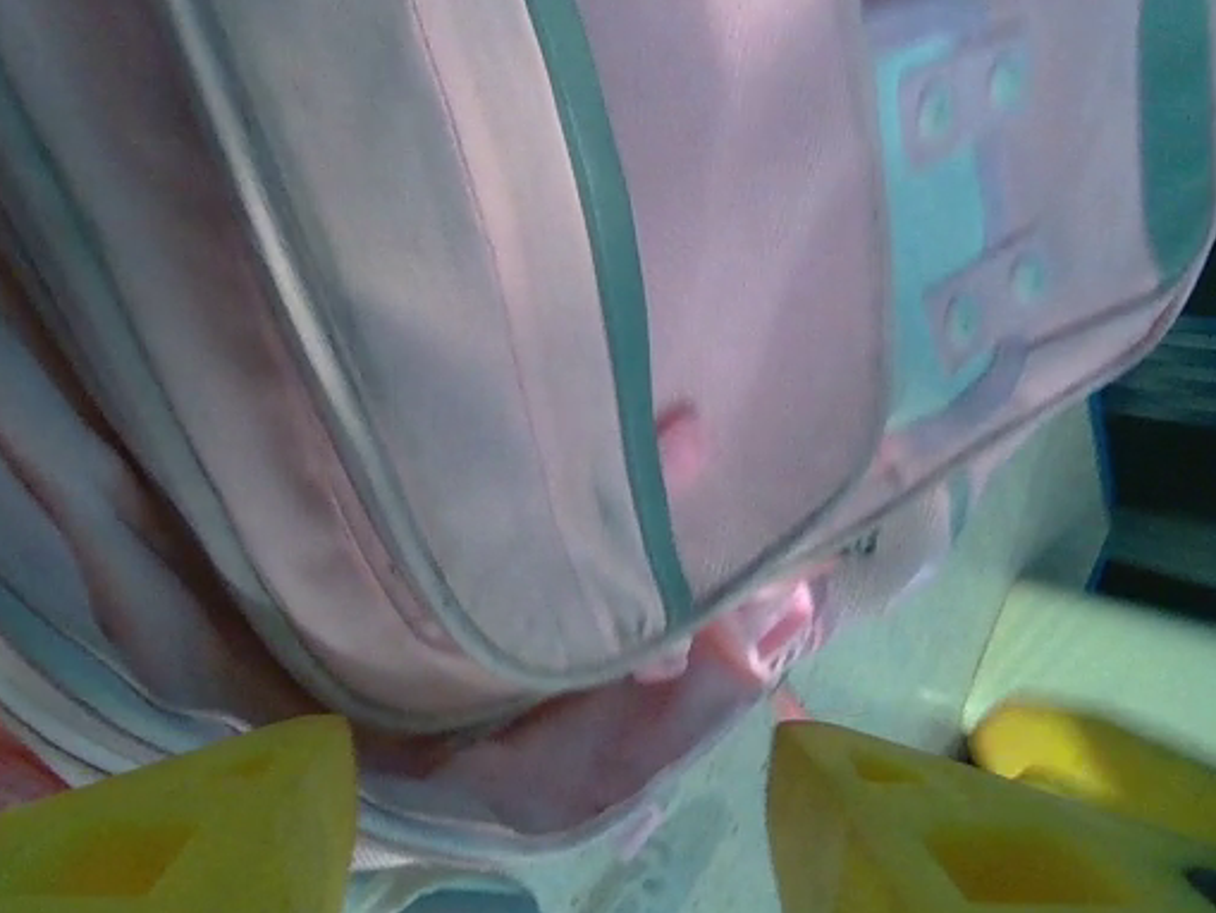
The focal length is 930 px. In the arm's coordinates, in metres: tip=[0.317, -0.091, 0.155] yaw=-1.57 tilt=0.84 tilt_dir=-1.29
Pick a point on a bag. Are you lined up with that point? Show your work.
Bag: pixel (560, 264)
Spot straight below the gripper: (224, 572)
Gap right in the image ≈ 0.054 m
Gap up in the image ≈ 0.043 m
Image right, in the arm's axes = (cos(yaw), sin(yaw)) = (cos(-1.57), sin(-1.57)) = (0.001, -1.000)
Image up, in the arm's axes = (-sin(yaw), cos(yaw)) = (1.000, 0.001)
Move = gap right × image right + gap up × image up = 0.054 × (0.001, -1.000) + 0.043 × (1.000, 0.001) = (0.043, -0.054) m
Target = tip + move = (0.317, -0.091) + (0.043, -0.054) = (0.360, -0.145) m
Distance to move = √(0.043² + (-0.054)²) = 0.069 m
Lined up (within 0.02 m)? 0.069 ≥ 0.02, so no
